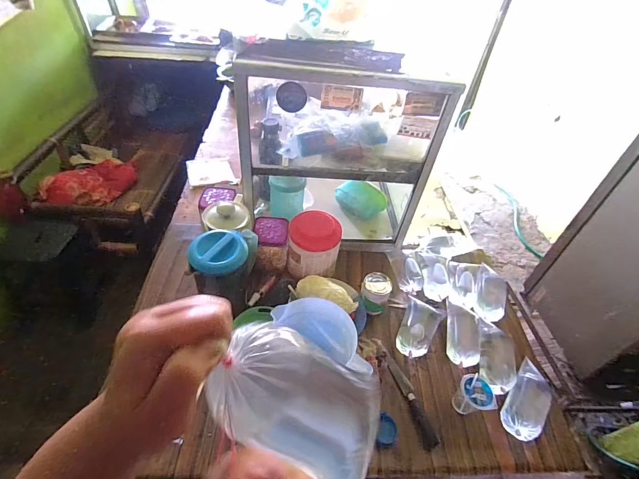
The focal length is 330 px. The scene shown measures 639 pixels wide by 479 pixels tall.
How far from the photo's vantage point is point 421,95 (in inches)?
29.31

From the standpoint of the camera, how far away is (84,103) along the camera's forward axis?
83.11 inches

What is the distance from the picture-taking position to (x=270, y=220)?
0.950 m

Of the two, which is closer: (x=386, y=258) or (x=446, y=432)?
(x=446, y=432)

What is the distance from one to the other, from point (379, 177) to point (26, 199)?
1.687m

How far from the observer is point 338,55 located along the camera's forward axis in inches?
27.58

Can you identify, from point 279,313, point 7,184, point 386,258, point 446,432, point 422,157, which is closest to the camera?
point 279,313

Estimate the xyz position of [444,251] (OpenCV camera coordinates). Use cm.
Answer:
(44.5, 4.3, 119.2)

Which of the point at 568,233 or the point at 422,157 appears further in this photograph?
the point at 568,233

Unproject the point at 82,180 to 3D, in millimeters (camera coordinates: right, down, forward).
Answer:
(-1321, -330, 1865)

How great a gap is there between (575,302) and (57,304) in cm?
240.8

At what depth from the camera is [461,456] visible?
2.387 feet

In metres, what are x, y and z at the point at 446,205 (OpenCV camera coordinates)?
(0.500, -0.133, 1.319)

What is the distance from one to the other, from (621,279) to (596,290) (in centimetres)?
12.4

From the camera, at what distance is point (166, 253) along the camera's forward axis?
0.984 m

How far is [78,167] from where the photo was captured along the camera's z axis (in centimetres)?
198.4

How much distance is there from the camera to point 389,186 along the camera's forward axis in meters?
1.235

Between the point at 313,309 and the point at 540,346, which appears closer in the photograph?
the point at 313,309

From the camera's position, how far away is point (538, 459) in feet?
2.399

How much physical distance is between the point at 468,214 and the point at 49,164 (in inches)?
108.73

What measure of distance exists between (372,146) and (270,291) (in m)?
0.481

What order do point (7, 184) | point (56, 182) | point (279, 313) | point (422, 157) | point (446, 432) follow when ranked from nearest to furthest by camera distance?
point (279, 313) → point (446, 432) → point (422, 157) → point (7, 184) → point (56, 182)

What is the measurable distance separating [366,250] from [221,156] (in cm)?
75.2
